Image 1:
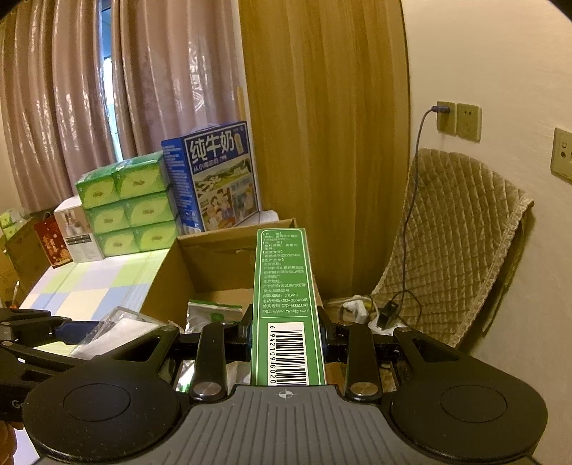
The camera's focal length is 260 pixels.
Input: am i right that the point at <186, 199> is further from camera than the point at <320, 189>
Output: no
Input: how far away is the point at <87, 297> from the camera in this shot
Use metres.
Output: 0.511 metres
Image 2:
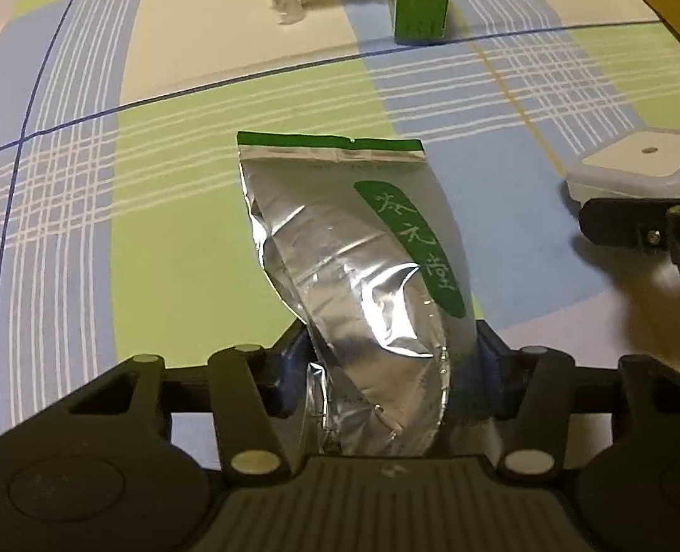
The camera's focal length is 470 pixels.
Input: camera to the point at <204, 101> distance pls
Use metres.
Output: 0.232 metres
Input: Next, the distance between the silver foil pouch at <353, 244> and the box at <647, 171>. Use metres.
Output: 0.113 metres
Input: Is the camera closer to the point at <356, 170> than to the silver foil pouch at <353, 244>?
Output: no
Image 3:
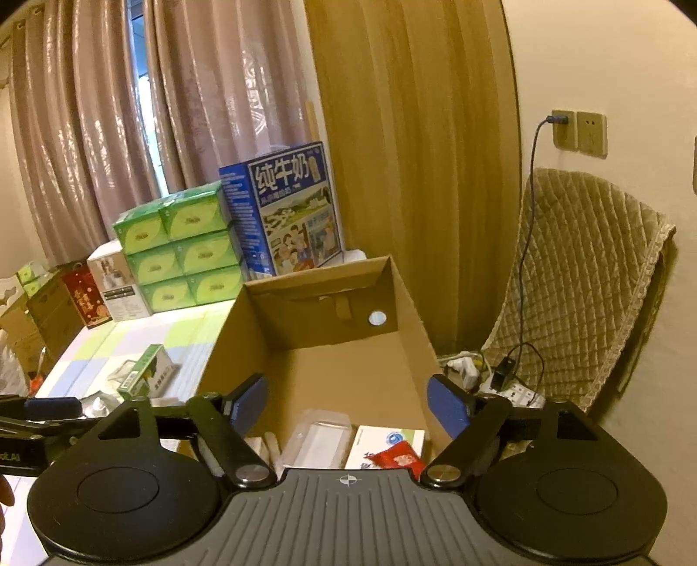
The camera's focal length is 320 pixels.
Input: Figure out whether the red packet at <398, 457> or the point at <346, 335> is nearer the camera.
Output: the red packet at <398, 457>
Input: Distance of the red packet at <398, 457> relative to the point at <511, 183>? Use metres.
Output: 0.763 metres
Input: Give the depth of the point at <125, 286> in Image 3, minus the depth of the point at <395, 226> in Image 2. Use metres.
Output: 0.494 metres
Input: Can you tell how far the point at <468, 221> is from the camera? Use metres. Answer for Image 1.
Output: 0.501 metres
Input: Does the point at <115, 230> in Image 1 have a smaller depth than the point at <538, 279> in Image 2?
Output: no
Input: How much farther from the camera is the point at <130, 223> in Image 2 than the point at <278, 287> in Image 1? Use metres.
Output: 0.081 metres
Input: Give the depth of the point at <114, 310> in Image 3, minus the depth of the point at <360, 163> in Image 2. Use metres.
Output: 0.505 metres
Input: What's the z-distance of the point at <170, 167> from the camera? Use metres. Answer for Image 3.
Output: 1.289 metres
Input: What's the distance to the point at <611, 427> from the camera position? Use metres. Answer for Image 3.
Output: 0.517 metres
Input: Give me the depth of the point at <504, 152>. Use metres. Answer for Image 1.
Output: 0.402 metres
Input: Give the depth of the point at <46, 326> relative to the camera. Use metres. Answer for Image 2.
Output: 0.181 metres
